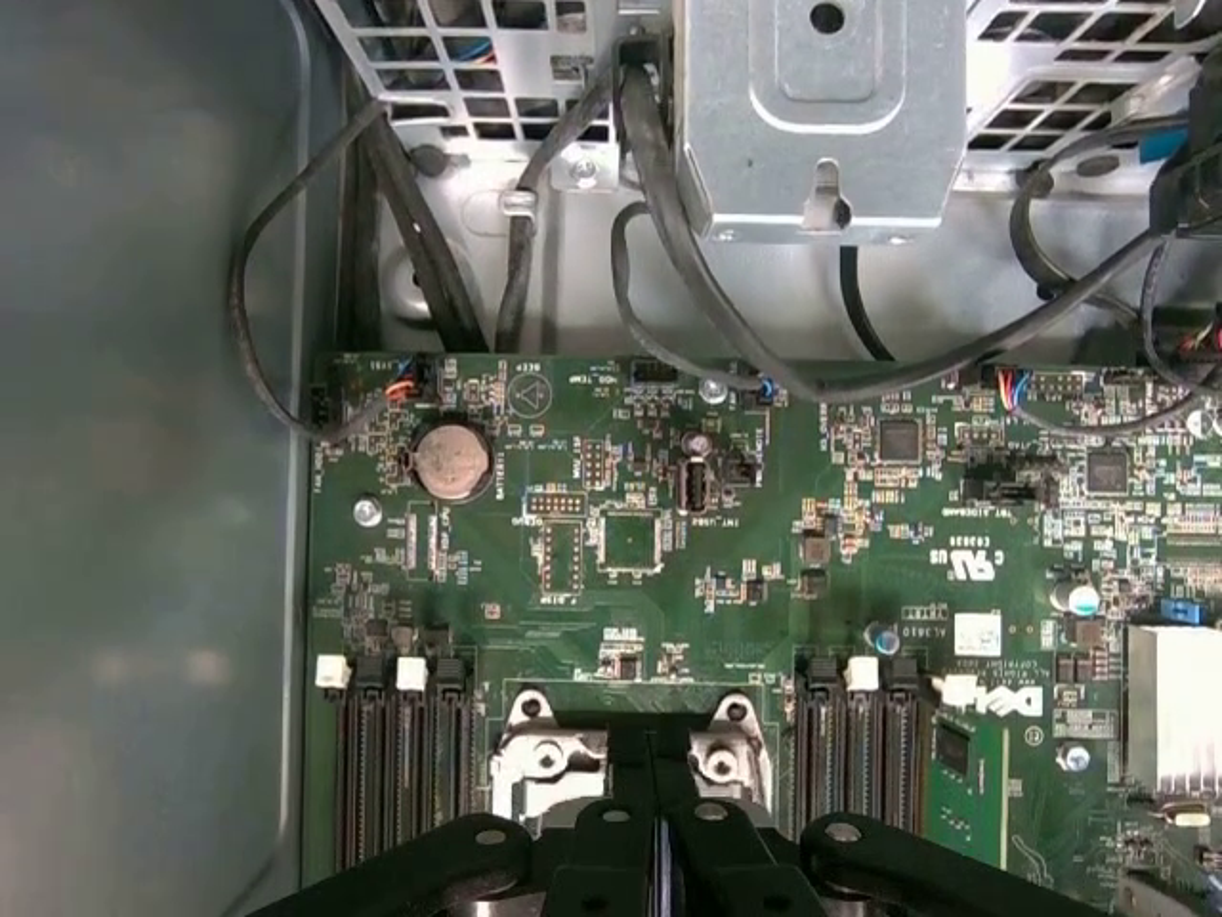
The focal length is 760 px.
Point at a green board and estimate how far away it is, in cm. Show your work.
Pixel: (583, 587)
Edges: (309, 537), (1124, 655)
Span in pixels = √((1124 − 309)² + (655 − 537)²) = 823 px
Real span ≈ 22.7 cm
Distance from the camera = focal length × real span / span in pixels = 760 × 22.7 / 823 = 21.0 cm
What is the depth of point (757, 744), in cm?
20.4
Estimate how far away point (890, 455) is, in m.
0.208
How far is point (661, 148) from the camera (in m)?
0.139
